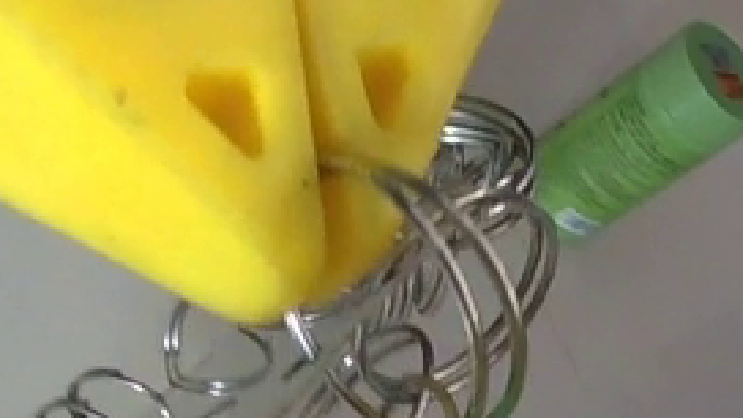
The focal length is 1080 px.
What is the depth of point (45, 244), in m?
0.332
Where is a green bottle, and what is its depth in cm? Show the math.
Location: (692, 99)
Opposite edges: (611, 85), (677, 179)
Size in pixels = sqrt((677 - 611)**2 + (179 - 85)**2) = 115 px
Actual size ~ 4.7 cm
Depth = focal length * actual size / size in pixels = 1080 * 4.7 / 115 = 44.1 cm
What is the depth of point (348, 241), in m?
0.077
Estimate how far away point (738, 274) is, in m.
0.571
